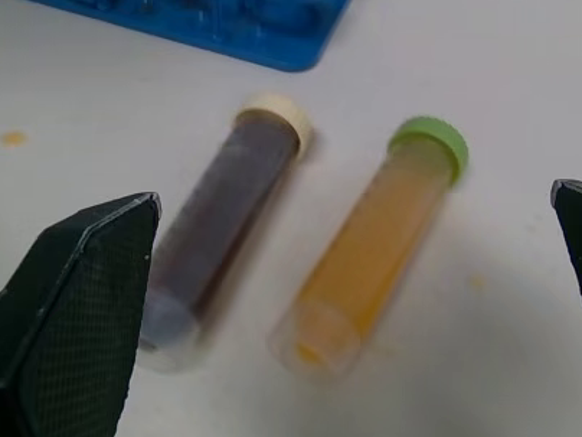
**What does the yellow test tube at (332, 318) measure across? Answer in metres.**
Roughly 0.028 m.

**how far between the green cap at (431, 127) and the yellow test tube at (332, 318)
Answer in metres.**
0.097 m

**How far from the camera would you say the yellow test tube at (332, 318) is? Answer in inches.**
The yellow test tube at (332, 318) sits about 7.6 in away.

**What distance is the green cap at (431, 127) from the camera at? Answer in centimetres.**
About 24.5 cm.

